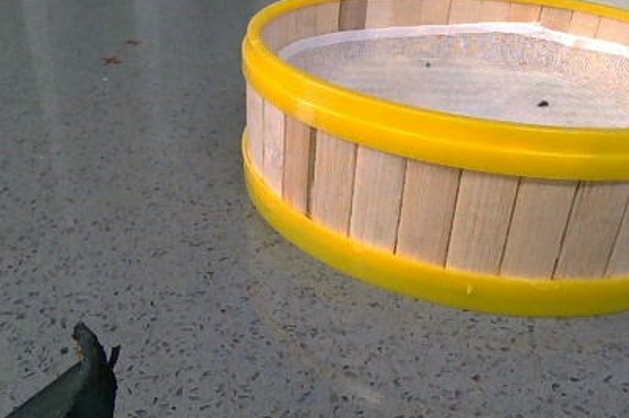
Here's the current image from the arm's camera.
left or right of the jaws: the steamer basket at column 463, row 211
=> Right
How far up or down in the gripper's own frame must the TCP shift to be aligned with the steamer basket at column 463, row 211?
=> 0.022 metres down
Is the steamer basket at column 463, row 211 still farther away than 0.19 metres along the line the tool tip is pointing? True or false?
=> False
